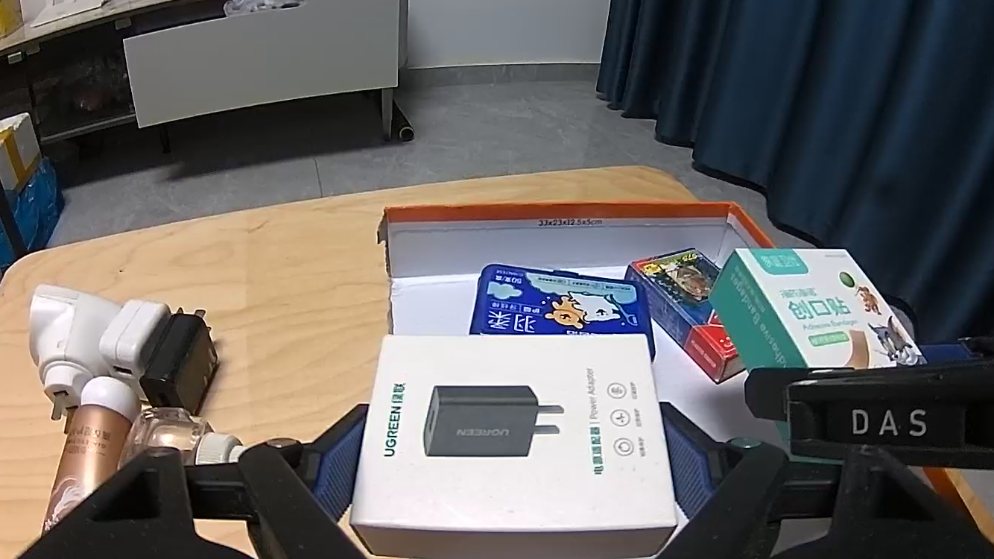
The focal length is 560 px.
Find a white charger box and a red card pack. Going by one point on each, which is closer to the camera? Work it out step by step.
White charger box: pixel (513, 435), depth ≈ 12.9 cm
Red card pack: pixel (686, 302), depth ≈ 30.5 cm
Compare the depths: 12.9 < 30.5
Closer to the camera: white charger box
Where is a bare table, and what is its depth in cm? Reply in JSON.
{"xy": [279, 271], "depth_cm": 33.2}
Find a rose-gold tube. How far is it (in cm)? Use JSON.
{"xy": [81, 454], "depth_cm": 18.0}
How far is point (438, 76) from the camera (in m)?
1.67
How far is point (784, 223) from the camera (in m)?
1.20
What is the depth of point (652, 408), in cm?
13.4
